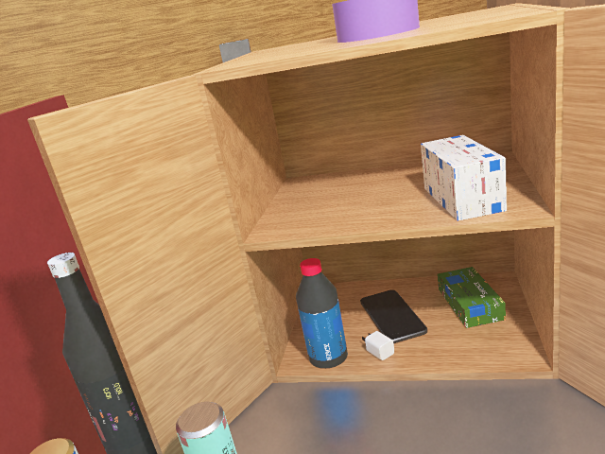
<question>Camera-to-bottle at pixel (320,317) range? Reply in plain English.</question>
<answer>74 cm or so.</answer>
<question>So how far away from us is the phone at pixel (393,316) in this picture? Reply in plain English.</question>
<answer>Depth: 86 cm.</answer>
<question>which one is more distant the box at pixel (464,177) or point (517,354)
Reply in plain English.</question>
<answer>Point (517,354), I'd say.</answer>
